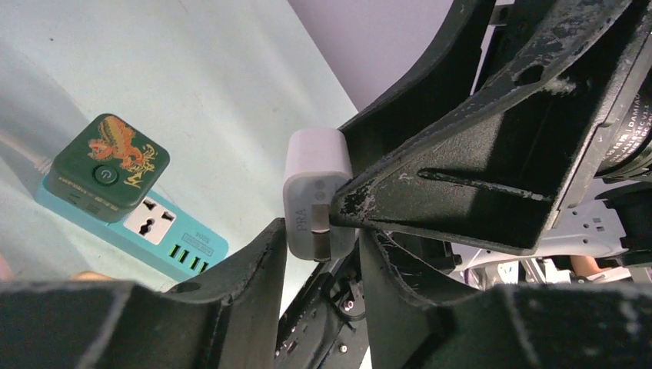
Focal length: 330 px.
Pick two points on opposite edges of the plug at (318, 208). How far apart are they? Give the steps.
True span ≈ 5.6 cm
Edge pixels: (314, 128), (322, 261)
Apparent span = √((322 − 314)² + (261 − 128)²) = 133 px
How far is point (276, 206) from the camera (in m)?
0.438
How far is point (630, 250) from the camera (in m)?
0.371
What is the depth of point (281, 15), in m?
0.589
